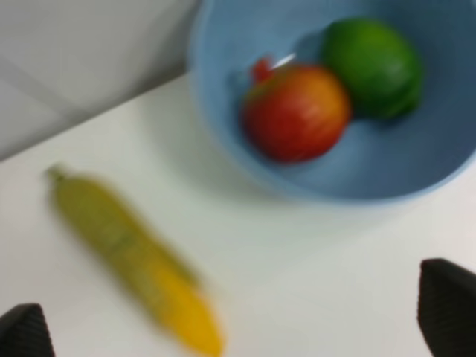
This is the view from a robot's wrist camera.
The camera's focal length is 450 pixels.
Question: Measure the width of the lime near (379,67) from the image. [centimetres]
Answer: 5.9 cm

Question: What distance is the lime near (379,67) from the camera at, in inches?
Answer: Depth: 13.2 in.

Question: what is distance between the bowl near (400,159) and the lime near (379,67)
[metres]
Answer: I get 0.073 m.

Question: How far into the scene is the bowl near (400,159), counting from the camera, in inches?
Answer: Looks like 14.0 in.

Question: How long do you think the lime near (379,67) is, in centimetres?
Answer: Approximately 8.9 cm.

